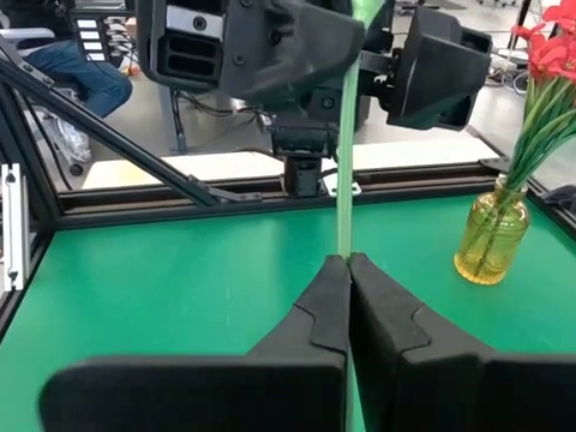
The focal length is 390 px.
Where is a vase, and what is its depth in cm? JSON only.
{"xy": [499, 216], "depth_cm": 43.9}
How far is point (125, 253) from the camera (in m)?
0.517
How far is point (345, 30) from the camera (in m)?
0.141
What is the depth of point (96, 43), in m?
1.742
